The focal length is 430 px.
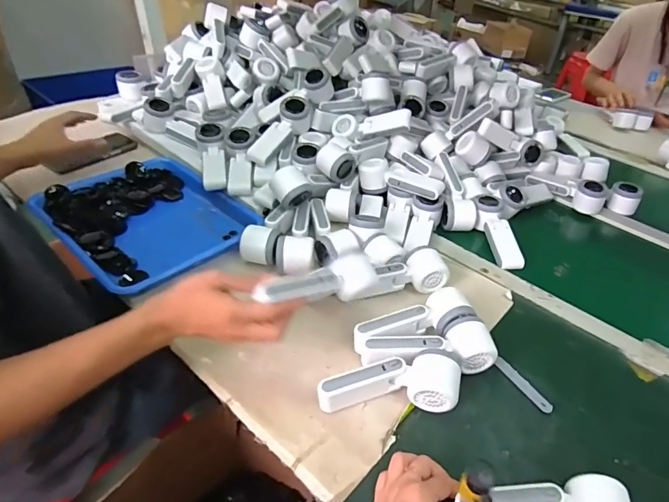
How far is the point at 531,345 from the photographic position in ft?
1.887

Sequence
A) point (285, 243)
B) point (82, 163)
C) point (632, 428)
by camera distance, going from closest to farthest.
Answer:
point (632, 428), point (285, 243), point (82, 163)

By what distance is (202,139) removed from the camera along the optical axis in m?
0.885

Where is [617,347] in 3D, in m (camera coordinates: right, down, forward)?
(0.401, 0.136, 0.568)

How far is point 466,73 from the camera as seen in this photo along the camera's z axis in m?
0.976

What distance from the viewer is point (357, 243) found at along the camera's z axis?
0.681 meters

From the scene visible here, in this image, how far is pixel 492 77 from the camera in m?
1.027

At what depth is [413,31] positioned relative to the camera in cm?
121.4

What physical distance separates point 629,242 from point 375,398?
70.1 centimetres

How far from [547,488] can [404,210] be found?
50.6cm

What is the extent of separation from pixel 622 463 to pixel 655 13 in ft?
5.002

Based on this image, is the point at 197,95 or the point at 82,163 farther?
the point at 197,95

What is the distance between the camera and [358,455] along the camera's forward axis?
46.7 centimetres

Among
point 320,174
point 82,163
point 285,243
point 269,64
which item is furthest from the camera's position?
point 269,64

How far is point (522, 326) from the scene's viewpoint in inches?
23.68

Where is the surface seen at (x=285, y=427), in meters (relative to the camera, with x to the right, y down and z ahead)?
(-0.051, 0.193, 0.486)

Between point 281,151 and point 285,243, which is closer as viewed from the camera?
point 285,243

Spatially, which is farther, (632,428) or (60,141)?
(60,141)

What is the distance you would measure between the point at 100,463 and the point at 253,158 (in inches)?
21.14

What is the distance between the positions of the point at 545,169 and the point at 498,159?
14.3 cm

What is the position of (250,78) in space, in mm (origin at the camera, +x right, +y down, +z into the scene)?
(-186, -397, 1032)

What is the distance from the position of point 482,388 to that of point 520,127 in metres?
0.653

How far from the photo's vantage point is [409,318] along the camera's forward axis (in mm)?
566
